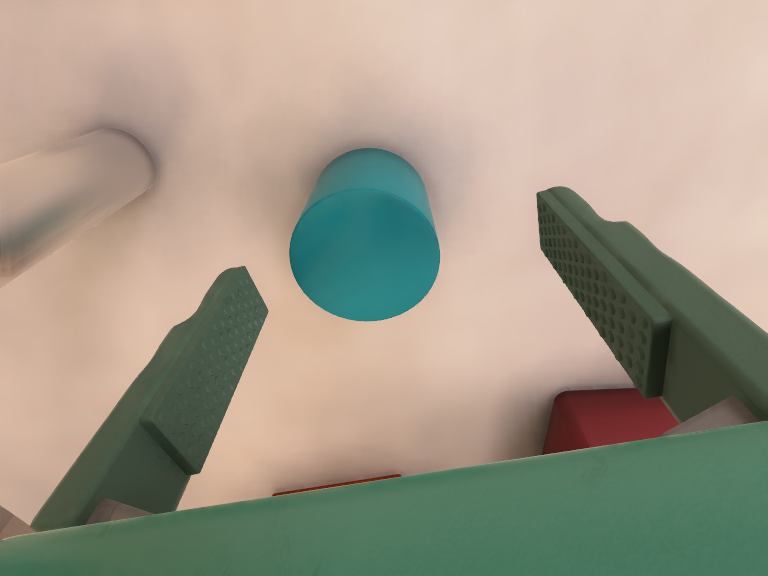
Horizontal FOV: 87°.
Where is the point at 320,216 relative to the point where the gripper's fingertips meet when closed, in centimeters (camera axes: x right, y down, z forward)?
(-2.4, -1.4, -0.6)

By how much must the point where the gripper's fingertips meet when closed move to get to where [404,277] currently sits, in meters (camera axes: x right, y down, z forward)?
(0.006, 0.007, 0.007)

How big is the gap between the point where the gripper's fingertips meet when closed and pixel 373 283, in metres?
0.014

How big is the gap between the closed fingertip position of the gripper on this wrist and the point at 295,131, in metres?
0.077

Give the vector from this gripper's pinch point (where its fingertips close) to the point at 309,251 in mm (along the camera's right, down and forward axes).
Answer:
(-29, -2, 1)

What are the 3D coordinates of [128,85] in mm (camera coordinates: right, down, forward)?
(-106, -84, 168)

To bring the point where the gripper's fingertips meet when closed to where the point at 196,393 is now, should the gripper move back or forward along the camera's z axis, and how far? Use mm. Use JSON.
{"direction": "back", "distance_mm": 40}

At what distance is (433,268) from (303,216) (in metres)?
0.051

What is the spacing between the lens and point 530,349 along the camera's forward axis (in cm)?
24.4

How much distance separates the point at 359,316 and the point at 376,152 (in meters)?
0.071

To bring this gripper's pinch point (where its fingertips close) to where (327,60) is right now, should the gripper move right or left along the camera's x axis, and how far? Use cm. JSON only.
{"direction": "left", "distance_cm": 2.5}

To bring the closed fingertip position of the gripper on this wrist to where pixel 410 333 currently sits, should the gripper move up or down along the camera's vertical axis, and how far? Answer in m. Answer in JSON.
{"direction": "down", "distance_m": 0.038}

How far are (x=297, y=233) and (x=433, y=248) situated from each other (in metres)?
0.049

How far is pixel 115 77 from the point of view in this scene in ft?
0.544

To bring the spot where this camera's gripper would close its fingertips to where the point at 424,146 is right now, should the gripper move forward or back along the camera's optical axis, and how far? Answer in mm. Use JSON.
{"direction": "forward", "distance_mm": 34}

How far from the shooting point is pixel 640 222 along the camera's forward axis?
19.8 cm

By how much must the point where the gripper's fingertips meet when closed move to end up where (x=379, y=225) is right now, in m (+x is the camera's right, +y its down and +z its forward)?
(-0.004, -0.011, -0.005)

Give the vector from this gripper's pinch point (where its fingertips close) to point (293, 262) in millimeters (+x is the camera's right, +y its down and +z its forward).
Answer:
(-36, 2, 4)

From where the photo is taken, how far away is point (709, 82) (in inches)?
6.49

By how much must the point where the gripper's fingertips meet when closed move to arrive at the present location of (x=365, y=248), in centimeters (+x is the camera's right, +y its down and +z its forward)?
(-0.9, -0.3, 0.0)
